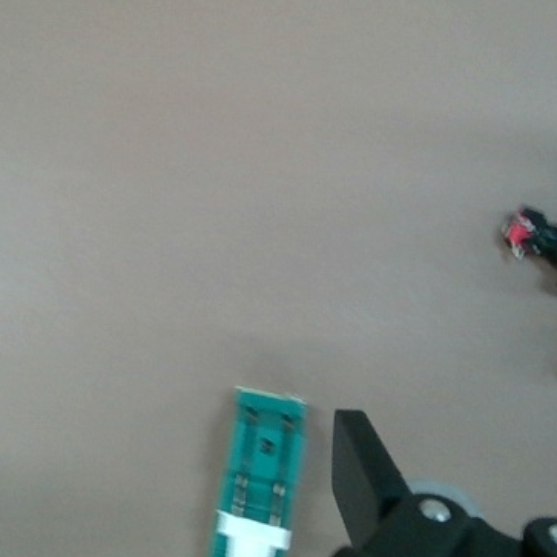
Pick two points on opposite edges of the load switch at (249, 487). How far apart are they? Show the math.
True size ≈ 4.4 cm
Endpoints: (221, 483), (294, 495)
Apparent size = √((294 − 221)² + (495 − 483)²) = 74 px
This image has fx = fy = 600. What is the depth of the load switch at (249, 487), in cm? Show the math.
Distance from the camera = focal length × true size / apparent size = 600 × 4.4 / 74 = 35.7 cm
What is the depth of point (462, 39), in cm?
47.0
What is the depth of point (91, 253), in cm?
43.8
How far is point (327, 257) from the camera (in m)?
0.43
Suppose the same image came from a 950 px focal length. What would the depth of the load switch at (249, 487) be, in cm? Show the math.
Distance from the camera = focal length × true size / apparent size = 950 × 4.4 / 74 = 56.5 cm
